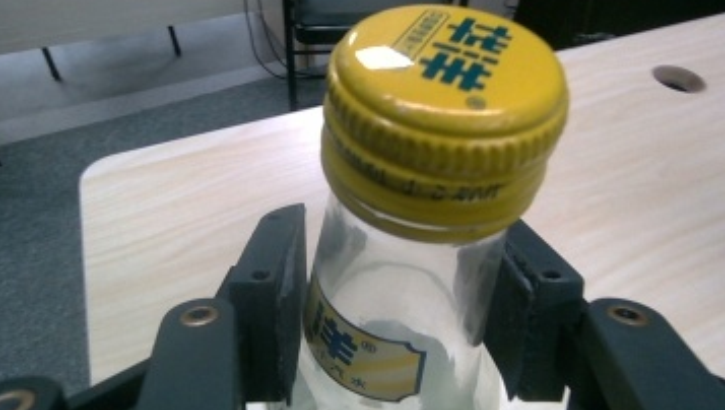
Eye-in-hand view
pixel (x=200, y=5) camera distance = 123.8 cm.
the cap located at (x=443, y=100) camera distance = 5.4 cm.
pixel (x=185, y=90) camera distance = 142.6 cm.
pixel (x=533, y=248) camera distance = 8.5 cm.
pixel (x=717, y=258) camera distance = 30.2 cm.
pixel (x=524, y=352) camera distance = 7.8 cm.
